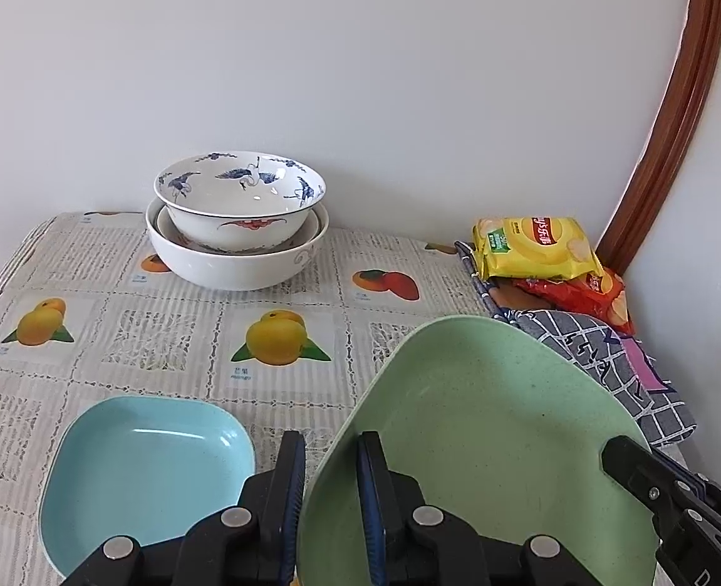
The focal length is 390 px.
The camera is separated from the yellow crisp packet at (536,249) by 49.1 cm.
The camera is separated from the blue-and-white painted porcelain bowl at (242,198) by 45.7 cm.
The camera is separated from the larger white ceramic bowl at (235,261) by 32.6 cm.
